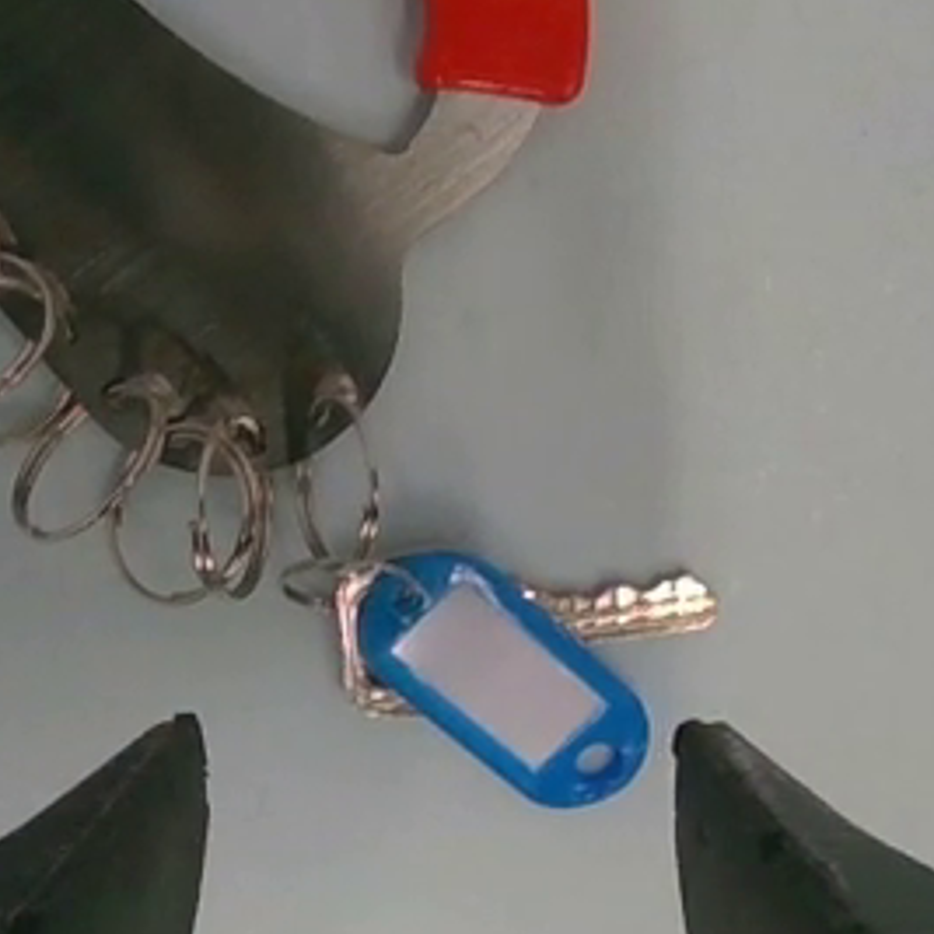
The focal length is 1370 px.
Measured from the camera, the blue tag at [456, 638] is 7.5 inches away.
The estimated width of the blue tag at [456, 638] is 0.9 inches.
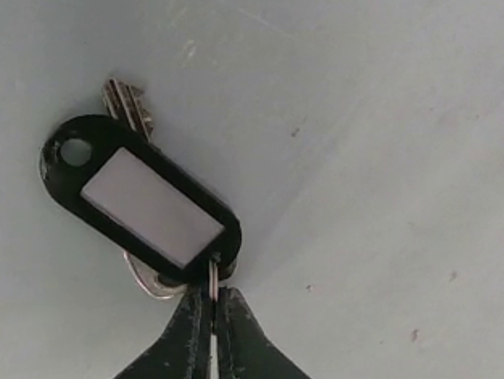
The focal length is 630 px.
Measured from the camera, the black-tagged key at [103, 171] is 5.2 inches away.
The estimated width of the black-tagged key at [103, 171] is 0.9 inches.
